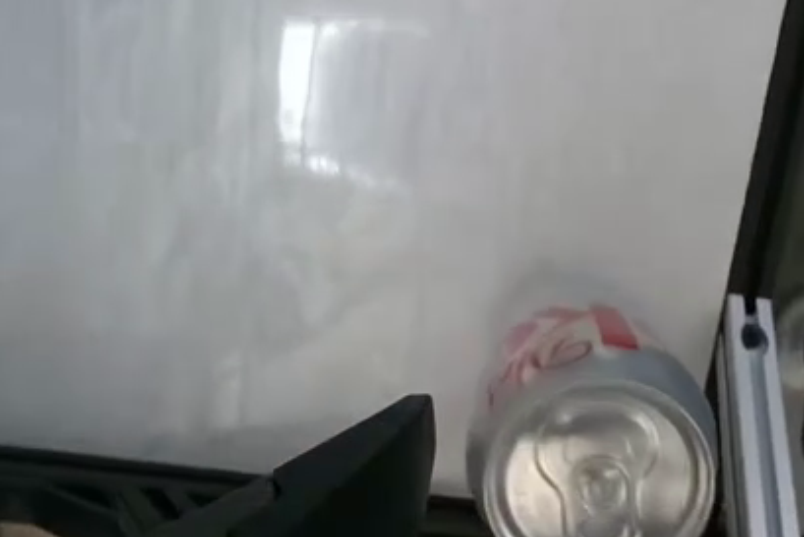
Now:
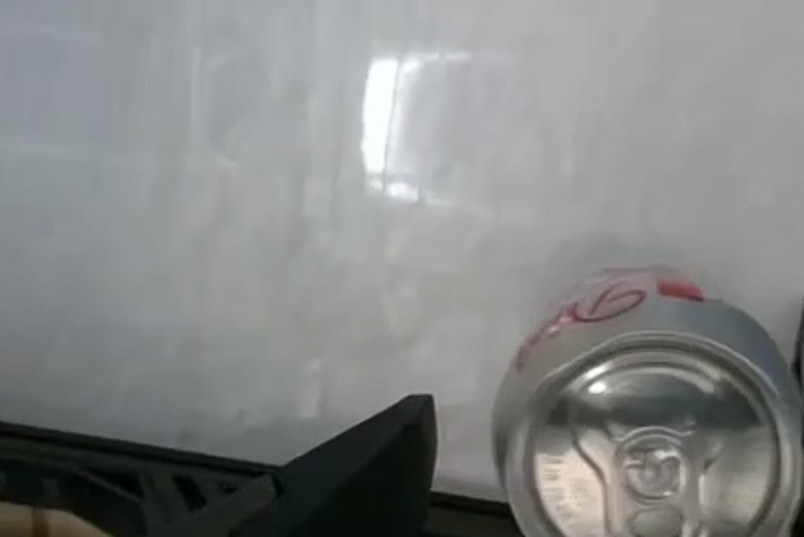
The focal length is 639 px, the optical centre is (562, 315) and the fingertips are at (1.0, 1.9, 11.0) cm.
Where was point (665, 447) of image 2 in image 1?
[609, 469]
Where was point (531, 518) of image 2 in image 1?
[501, 525]
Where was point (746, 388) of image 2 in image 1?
[672, 422]
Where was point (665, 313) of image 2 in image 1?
[609, 363]
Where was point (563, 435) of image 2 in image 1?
[528, 460]
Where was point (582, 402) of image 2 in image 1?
[544, 434]
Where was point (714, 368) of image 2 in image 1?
[649, 406]
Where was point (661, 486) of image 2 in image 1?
[606, 498]
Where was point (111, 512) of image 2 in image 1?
[77, 525]
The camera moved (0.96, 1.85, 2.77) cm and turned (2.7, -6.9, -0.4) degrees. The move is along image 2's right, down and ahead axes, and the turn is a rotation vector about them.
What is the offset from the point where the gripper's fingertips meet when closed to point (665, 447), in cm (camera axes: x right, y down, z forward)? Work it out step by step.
Match in image 1: (609, 469)
Lens distortion: small
With the camera's turn undone = (609, 469) rotated by (-2.7, 6.9, 0.4) degrees = (687, 505)
Shift in y = 505 - 447 = 58 px
Pixels from centre = 505 - 315 = 190 px
Depth = (focal length * move down - pixels from centre * move ahead) / shift = (639 * 1.85 - 190 * 2.77) / 58 = (1182.15 - 526.3) / 58 = 655.85 / 58 = 11.3 cm
Right of the camera = (x - centre x) * depth / focal length = (665 - 562) * 11.3 / 639 = 1.8 cm
Down from the camera = (y - centre y) * depth / focal length = (447 - 315) * 11.3 / 639 = 2.3 cm
From the fingertips = (right, down, depth) - fingertips = (1.8, 2.3, 11.3) - (1.0, 1.9, 11.0) = (0.8, 0.4, 0.3) cm
Would the fingertips close on that exact spot? yes
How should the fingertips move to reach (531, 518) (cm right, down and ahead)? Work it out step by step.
Match in image 1: (501, 525)
Lens distortion: small
With the camera's turn undone = (501, 525) rotated by (-2.7, 6.9, 0.4) degrees = (576, 558)
Shift in x = 576 - 531 = 45 px
Pixels from centre = 576 - 562 = 14 px
Depth = (focal length * move right - pixels from centre * move ahead) / shift = (639 * 0.96 - 14 * 2.77) / 45 = (613.44 - 38.78) / 45 = 574.66 / 45 = 12.8 cm
Right of the camera = (x - centre x) * depth / focal length = (531 - 562) * 12.8 / 639 = -0.6 cm
Down from the camera = (y - centre y) * depth / focal length = (518 - 315) * 12.8 / 639 = 4.1 cm
From the fingertips = (right, down, depth) - fingertips = (-0.6, 4.1, 12.8) - (1.0, 1.9, 11.0) = (-1.6, 2.2, 1.8) cm
Would the fingertips close on that exact spot? no
